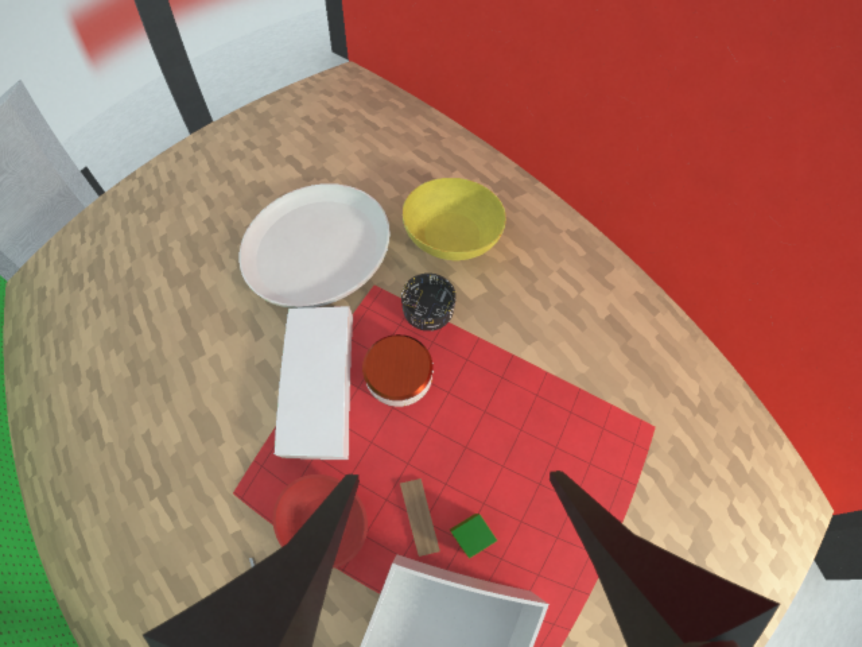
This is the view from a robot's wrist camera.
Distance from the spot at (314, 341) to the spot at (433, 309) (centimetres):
16
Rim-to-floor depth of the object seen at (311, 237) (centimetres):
2
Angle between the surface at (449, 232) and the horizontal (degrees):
0
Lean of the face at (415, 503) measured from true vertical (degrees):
90
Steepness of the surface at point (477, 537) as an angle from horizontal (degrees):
0
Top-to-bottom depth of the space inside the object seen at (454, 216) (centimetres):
5
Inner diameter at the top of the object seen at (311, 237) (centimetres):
23
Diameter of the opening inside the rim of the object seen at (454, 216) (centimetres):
15
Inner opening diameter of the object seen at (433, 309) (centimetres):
7
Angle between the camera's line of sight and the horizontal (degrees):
63
